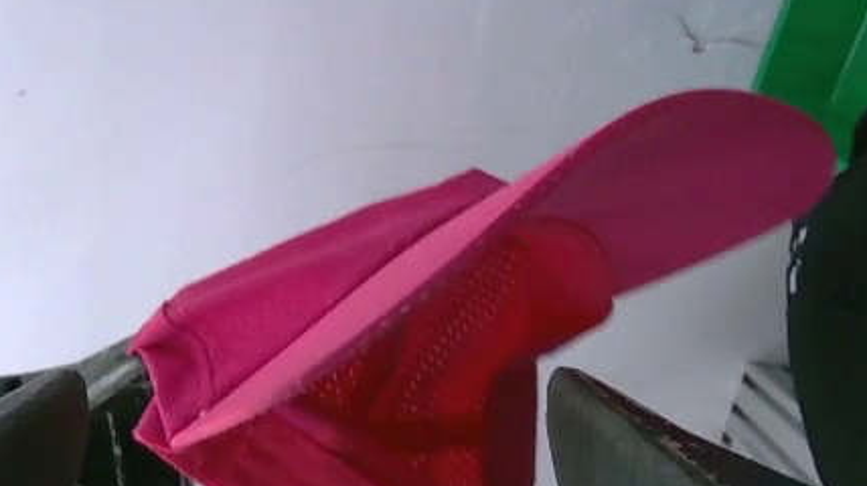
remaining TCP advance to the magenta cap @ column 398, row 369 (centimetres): 5.2
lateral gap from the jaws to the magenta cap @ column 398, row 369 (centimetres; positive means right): 2.3
